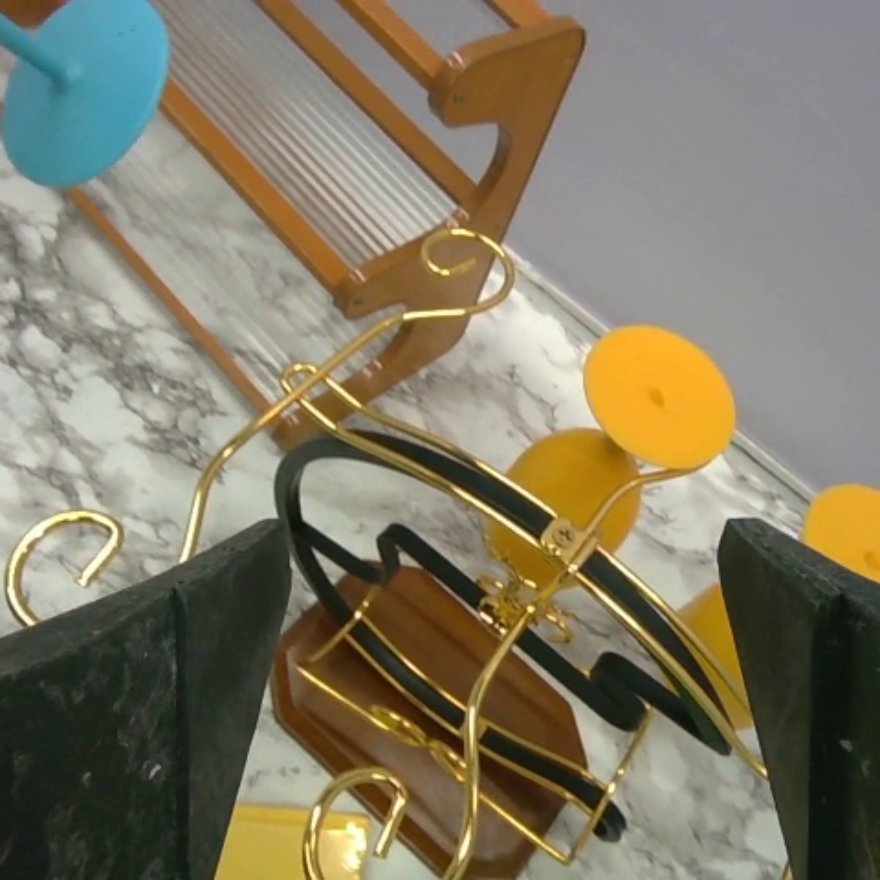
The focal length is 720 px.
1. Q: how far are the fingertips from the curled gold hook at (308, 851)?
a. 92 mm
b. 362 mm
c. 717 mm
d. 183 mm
b
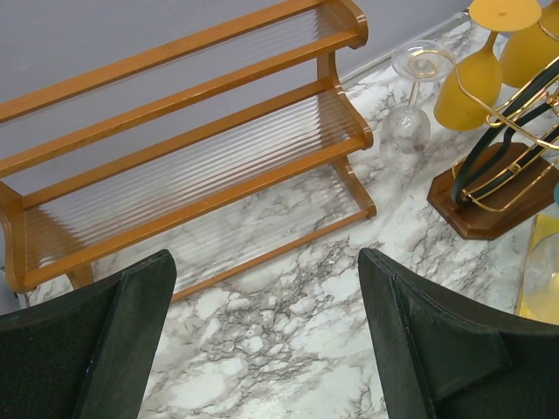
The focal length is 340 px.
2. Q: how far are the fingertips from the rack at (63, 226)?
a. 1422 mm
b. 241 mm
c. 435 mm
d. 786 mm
c
